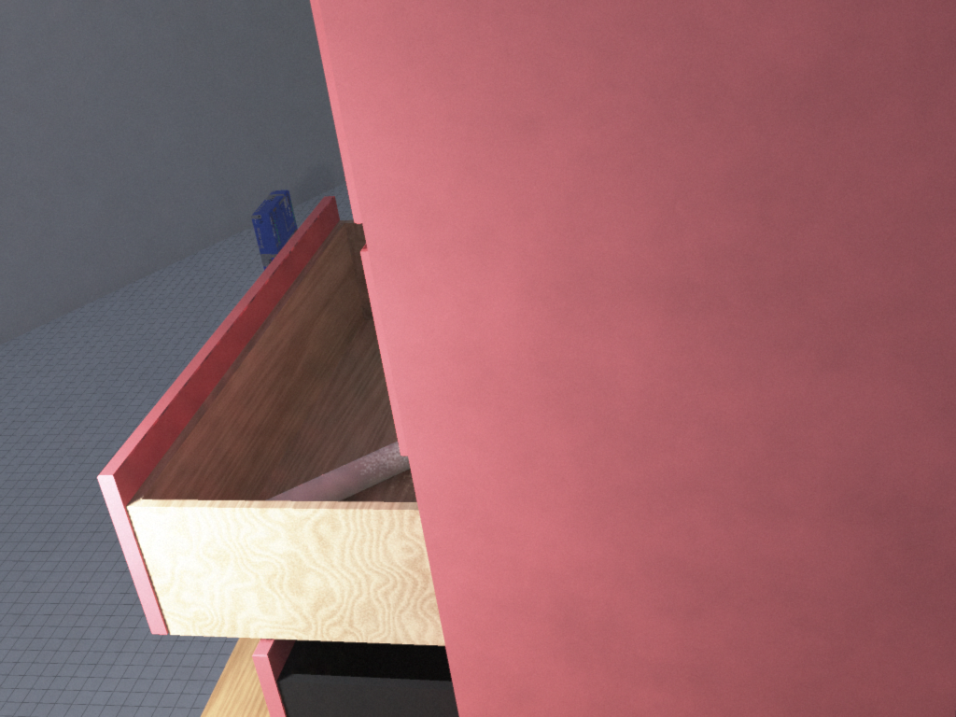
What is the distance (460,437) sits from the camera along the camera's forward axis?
685 millimetres

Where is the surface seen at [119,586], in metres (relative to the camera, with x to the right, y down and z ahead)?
(-0.815, 0.518, 2.690)

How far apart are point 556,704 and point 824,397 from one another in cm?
28.8

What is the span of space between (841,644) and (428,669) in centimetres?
40.0

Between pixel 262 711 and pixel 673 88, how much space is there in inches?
26.48

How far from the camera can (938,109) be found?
1.773ft

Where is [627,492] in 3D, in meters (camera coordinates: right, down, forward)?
(0.086, 0.077, 0.681)

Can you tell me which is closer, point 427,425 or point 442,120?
point 442,120

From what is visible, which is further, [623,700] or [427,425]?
[623,700]

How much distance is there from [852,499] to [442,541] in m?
0.24

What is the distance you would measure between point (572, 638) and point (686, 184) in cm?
31.1

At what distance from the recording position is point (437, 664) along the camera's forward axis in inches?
39.41

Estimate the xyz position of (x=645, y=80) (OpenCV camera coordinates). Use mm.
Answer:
(79, -131, 560)

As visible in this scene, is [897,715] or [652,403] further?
[897,715]

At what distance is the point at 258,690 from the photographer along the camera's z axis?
1025 millimetres

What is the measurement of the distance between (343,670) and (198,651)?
5.295 feet

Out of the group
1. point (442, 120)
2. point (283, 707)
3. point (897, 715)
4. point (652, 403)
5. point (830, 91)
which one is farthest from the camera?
point (283, 707)

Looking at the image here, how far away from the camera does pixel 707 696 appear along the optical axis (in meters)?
0.75

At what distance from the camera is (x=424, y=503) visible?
0.71m

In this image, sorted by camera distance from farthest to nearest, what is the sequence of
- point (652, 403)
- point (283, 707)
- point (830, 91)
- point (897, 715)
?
1. point (283, 707)
2. point (897, 715)
3. point (652, 403)
4. point (830, 91)

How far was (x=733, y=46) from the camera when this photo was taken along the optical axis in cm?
54.4

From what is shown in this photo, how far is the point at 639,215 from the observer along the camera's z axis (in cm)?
59.5

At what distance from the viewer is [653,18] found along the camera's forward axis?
545 millimetres
